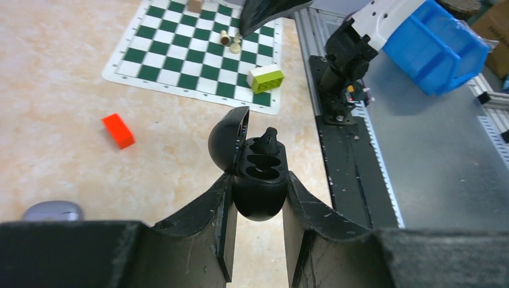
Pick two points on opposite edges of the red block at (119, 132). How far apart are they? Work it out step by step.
Actual size ≈ 5.5 cm
Edge pixels: (109, 116), (128, 145)
Size in the image = √((128 - 109)² + (145 - 116)²) = 35 px
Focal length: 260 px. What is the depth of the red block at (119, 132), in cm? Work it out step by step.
Depth = focal length · actual size / size in the image = 260 · 5.5 / 35 = 40.9 cm
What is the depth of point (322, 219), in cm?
7.9
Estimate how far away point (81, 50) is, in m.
0.482
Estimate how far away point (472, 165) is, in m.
0.574
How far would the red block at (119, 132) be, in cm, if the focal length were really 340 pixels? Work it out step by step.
Depth = focal length · actual size / size in the image = 340 · 5.5 / 35 = 53.4 cm
